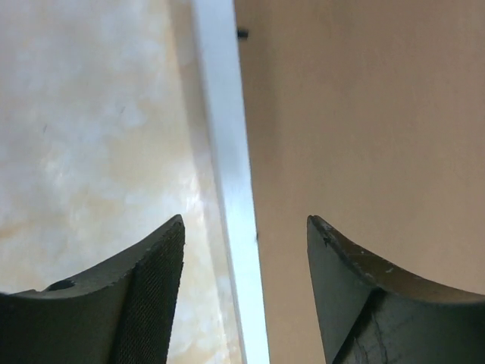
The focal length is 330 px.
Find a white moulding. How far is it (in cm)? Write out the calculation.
Location: (226, 152)
Endpoints: (215, 183), (251, 179)
Apparent span = √((251 − 215)² + (183 − 179)²) = 36 px
Physical span ≈ 2.2 cm
Depth = focal length × physical span ÷ apparent span = 330 × 2.2 ÷ 36 = 20.2 cm
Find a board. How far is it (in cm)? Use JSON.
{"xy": [405, 114], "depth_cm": 20.5}
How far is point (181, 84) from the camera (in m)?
0.18
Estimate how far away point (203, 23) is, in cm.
16.9
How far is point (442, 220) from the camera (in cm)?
24.4
